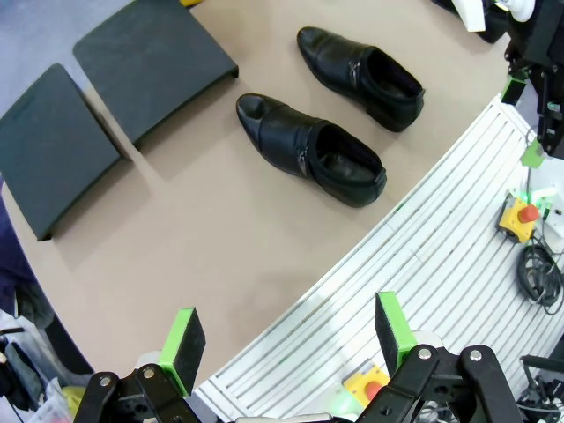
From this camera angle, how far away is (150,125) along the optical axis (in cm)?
46.3

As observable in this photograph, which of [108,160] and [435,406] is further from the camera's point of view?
[435,406]

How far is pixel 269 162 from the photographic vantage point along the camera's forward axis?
0.514 meters

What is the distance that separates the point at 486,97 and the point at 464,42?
0.492 feet

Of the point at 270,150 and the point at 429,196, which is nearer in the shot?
the point at 270,150

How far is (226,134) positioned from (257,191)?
0.116m

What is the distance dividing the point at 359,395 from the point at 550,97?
55.0 centimetres

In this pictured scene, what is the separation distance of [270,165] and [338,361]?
1.316ft

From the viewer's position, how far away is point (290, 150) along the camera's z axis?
454 millimetres

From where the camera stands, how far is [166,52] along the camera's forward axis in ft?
1.518

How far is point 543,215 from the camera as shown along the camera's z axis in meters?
0.598

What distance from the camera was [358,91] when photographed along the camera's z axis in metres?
0.491

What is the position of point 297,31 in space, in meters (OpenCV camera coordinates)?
(0.025, -0.372, 0.566)

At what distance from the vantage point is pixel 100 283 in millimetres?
478

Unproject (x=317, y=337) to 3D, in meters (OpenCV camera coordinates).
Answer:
(0.064, 0.237, 0.598)

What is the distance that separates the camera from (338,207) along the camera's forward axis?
19.80 inches

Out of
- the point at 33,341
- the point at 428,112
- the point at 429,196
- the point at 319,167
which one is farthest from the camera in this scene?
the point at 33,341

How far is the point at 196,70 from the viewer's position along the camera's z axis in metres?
0.471

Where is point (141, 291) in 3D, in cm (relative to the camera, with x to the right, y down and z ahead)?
(-23.4, 12.0, 47.7)

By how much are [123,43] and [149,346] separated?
1.698ft

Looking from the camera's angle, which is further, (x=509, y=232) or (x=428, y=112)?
(x=509, y=232)

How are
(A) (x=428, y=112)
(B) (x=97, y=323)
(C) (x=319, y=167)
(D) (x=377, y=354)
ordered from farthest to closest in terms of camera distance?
(D) (x=377, y=354)
(A) (x=428, y=112)
(B) (x=97, y=323)
(C) (x=319, y=167)

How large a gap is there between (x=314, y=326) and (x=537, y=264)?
55.7 centimetres
